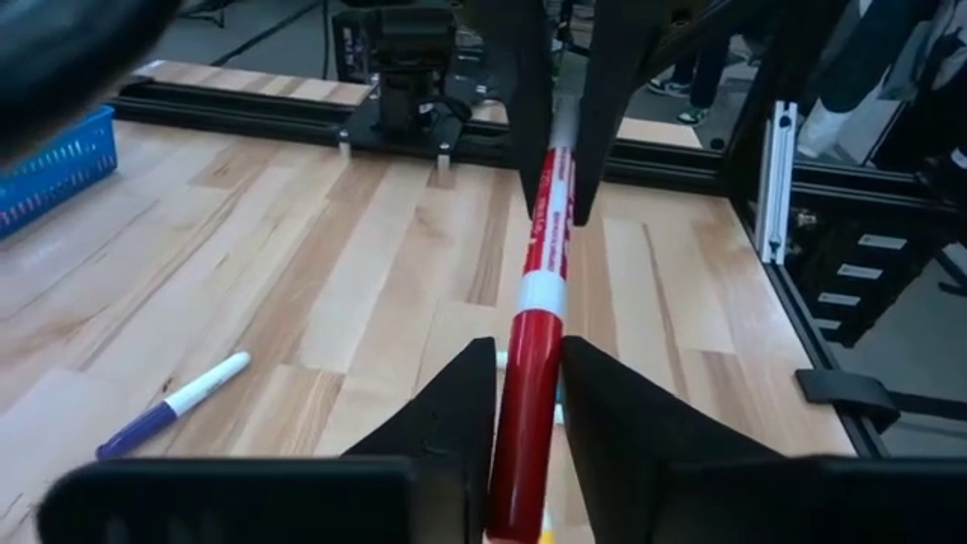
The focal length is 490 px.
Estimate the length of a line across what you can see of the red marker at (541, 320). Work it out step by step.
True span ≈ 1.1 cm
Edge pixels: (513, 318), (563, 323)
Span in the image = √((563 - 513)² + (323 - 318)²) = 50 px
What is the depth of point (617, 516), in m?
0.074
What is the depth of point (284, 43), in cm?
328.6
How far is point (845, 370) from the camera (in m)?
0.337
